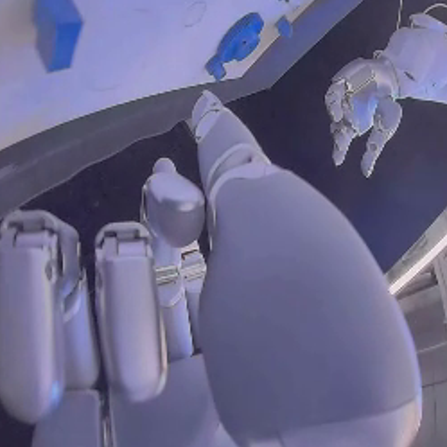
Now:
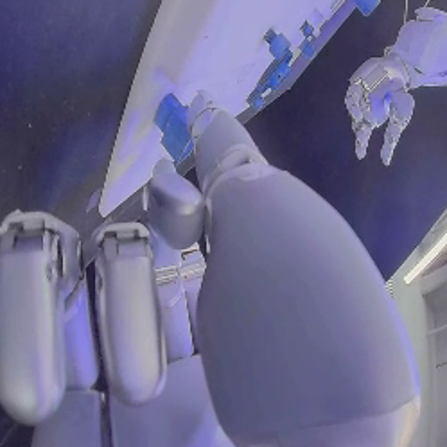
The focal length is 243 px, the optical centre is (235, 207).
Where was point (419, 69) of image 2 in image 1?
[410, 74]
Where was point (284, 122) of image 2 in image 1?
[262, 124]
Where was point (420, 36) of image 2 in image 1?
[415, 41]
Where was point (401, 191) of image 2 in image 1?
[376, 212]
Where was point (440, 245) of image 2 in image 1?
[410, 274]
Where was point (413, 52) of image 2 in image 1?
[405, 56]
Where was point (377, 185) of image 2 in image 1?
[352, 201]
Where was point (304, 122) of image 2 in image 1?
[283, 127]
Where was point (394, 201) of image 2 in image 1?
[367, 222]
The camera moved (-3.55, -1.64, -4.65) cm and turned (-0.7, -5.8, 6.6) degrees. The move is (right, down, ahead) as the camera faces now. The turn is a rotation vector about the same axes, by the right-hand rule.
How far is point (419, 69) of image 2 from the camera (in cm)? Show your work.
Match in image 1: (410, 74)
Lens distortion: too large to triangulate
Depth by eye ~ 30.7 cm
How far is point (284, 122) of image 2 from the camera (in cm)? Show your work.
Match in image 1: (262, 124)
Lens distortion: too large to triangulate
Depth by eye ~ 113.7 cm
